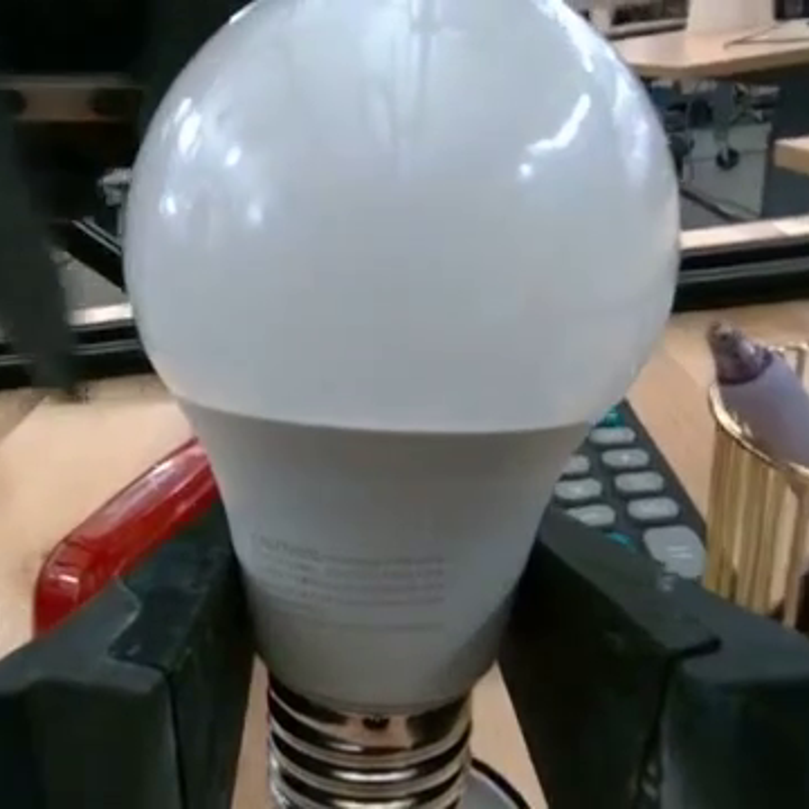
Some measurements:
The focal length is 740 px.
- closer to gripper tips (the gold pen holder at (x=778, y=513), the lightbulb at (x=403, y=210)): The lightbulb
